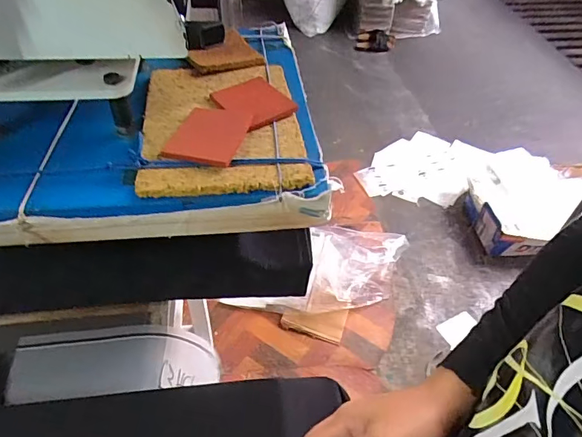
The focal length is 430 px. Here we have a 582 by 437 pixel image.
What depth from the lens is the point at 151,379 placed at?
53.4 cm

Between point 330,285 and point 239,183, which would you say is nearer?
point 239,183

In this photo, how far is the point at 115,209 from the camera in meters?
0.438

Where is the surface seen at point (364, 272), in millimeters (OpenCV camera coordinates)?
(269, 196, 1581)

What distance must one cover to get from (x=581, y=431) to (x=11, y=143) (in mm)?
557

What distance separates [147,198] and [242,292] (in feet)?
0.653

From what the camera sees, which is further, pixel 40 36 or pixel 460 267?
pixel 460 267

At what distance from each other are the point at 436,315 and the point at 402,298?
0.133m

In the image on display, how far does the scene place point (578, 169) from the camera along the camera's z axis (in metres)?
2.055

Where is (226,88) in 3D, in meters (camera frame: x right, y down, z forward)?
(-0.086, -0.174, 0.577)

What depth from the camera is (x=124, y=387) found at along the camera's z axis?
0.528 metres

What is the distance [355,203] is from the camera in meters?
1.989

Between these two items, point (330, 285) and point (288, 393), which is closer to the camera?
point (288, 393)

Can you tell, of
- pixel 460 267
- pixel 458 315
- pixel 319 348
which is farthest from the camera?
pixel 460 267

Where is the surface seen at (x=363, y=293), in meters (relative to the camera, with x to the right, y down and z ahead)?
(0.262, 0.271, 1.564)

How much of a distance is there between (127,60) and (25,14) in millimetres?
96

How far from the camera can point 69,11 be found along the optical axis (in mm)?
413

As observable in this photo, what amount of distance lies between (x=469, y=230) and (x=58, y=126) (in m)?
1.782

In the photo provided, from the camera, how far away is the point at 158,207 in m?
0.442

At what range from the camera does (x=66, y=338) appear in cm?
55.5

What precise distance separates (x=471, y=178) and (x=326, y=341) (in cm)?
111.7

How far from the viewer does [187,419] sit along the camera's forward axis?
16.23 inches

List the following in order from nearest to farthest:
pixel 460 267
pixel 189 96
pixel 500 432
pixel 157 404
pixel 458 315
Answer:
pixel 500 432, pixel 157 404, pixel 189 96, pixel 458 315, pixel 460 267
